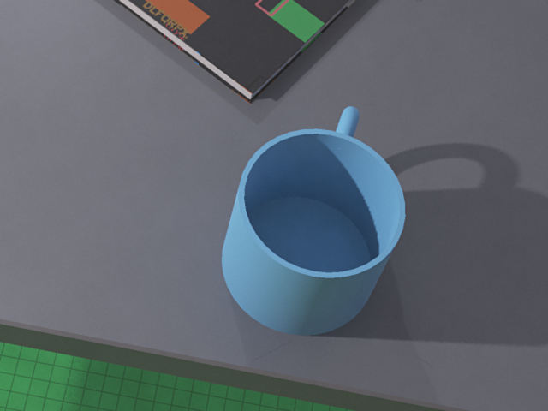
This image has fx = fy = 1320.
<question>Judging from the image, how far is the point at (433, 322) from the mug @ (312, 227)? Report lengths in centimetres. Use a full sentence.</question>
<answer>Going straight from the point at (433, 322) to the mug @ (312, 227) covers 8.9 centimetres.</answer>
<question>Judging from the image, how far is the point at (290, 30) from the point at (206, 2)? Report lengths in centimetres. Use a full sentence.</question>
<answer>Going straight from the point at (290, 30) to the point at (206, 2) covers 5.6 centimetres.</answer>
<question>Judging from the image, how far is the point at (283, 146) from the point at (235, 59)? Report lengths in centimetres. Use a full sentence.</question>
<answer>Going straight from the point at (283, 146) to the point at (235, 59) covers 11.2 centimetres.</answer>
